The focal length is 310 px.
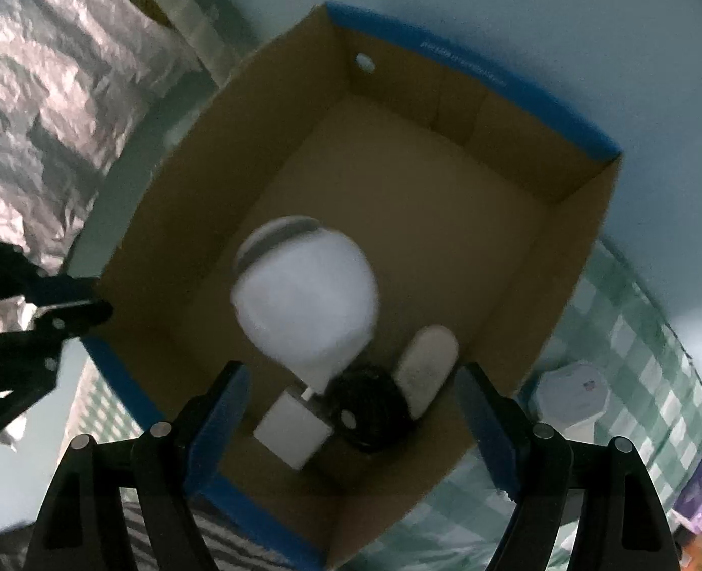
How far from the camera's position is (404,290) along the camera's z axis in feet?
0.794

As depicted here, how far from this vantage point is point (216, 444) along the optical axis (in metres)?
0.077

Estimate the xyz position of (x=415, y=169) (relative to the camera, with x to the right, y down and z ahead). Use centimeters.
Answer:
(5.4, -9.8, 24.9)

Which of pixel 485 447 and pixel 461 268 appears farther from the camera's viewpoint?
pixel 461 268

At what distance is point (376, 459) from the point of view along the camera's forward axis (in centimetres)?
22.5

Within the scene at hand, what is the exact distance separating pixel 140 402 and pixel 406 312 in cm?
20.6

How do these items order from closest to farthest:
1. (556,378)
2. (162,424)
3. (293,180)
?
(162,424)
(556,378)
(293,180)

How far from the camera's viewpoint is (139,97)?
0.358 m

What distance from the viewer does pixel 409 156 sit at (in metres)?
0.250

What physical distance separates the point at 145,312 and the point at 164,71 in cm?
43.6

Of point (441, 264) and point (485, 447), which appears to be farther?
point (441, 264)

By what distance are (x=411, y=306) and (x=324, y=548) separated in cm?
18.9

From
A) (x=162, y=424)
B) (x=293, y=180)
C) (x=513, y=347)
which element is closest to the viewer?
(x=162, y=424)

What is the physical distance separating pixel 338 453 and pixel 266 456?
0.061 m

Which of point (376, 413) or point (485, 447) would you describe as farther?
point (376, 413)

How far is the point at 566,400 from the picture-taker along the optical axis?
0.181 meters

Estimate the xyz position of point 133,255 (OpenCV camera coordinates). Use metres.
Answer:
(-0.149, -0.021, 0.175)

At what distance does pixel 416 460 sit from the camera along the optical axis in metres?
0.158

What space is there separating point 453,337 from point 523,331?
69mm

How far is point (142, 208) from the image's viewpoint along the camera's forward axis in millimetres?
164

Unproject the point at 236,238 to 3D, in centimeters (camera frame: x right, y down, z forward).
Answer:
(-10.2, -4.2, 26.4)

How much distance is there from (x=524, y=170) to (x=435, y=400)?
0.621 ft

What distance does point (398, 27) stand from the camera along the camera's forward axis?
15.4 centimetres
